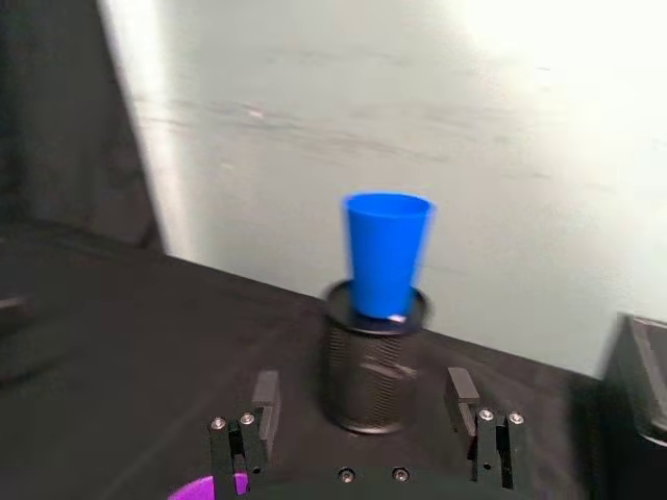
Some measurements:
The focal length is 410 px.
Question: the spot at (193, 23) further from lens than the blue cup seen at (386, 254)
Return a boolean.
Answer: True

